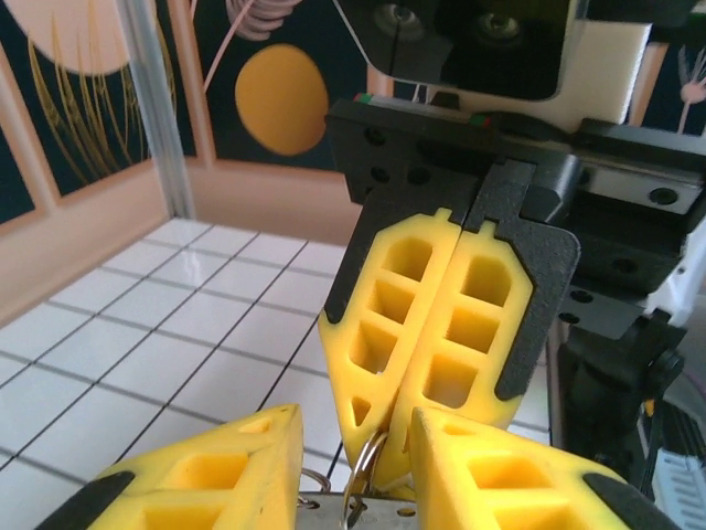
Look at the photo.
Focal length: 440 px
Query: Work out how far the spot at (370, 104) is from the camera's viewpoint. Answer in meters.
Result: 0.13 m
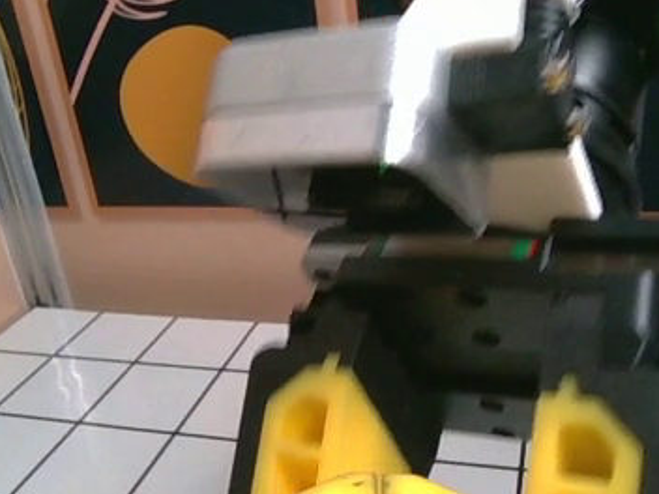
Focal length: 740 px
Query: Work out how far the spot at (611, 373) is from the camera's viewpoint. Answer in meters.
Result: 0.13 m
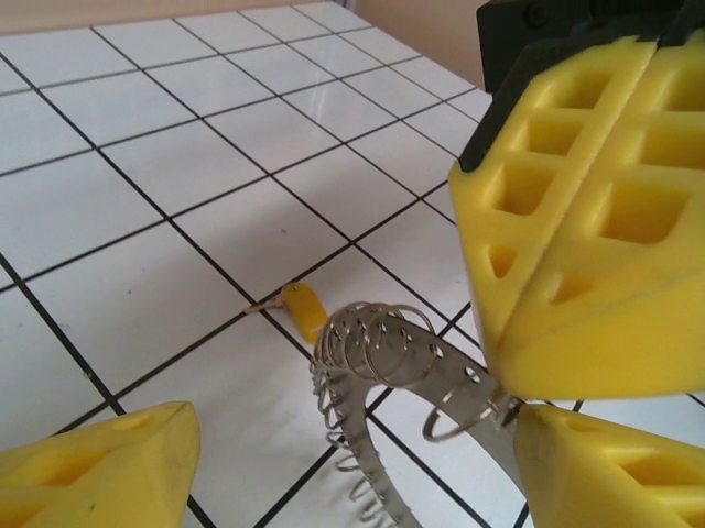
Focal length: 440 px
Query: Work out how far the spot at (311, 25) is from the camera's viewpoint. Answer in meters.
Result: 0.63 m
